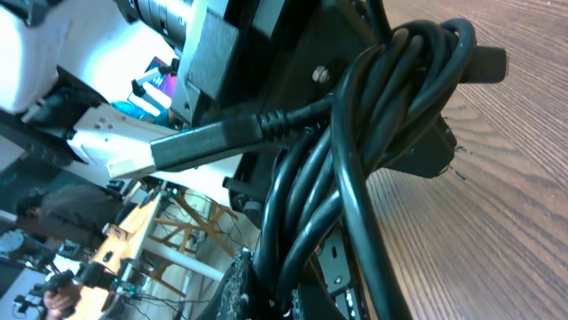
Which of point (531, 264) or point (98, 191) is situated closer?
point (531, 264)

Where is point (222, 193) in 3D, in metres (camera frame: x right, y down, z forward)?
(-0.065, 0.038, 0.319)

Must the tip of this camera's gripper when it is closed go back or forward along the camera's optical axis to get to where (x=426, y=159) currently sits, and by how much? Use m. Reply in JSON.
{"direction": "forward", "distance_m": 0.020}

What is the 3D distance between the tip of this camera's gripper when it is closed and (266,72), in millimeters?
70

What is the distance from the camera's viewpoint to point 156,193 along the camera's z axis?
166.3 cm

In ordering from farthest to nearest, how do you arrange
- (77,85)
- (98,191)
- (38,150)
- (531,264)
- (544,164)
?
1. (98,191)
2. (77,85)
3. (38,150)
4. (544,164)
5. (531,264)

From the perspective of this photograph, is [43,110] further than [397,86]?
Yes

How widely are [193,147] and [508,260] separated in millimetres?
271

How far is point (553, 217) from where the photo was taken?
8.99 inches

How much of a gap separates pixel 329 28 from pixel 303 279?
0.080m

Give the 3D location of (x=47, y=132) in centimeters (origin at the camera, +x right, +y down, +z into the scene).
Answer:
(-25.8, -2.8, 31.5)

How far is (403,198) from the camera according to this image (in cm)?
34.6

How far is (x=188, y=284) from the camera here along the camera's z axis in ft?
8.089

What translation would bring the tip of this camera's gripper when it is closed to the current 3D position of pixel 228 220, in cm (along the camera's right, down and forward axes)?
(-47.3, 51.3, 247.9)

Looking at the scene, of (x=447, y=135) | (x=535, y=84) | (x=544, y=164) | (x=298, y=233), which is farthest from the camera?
(x=535, y=84)

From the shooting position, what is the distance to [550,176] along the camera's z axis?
0.802 feet

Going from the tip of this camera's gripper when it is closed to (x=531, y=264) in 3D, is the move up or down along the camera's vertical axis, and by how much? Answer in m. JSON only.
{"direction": "down", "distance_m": 0.048}

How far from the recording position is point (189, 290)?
2.410 metres

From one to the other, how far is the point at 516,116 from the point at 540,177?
7.8 centimetres

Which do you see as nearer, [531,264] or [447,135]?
[447,135]

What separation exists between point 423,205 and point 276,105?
0.887ft

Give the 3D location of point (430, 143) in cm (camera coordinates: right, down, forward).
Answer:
(5.7, -0.6, 11.0)

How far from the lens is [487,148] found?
0.301 metres

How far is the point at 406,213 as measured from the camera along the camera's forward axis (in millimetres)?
331

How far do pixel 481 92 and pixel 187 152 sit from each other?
1.245 feet

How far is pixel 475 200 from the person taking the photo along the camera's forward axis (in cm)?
28.1

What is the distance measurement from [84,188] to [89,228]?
32.9cm
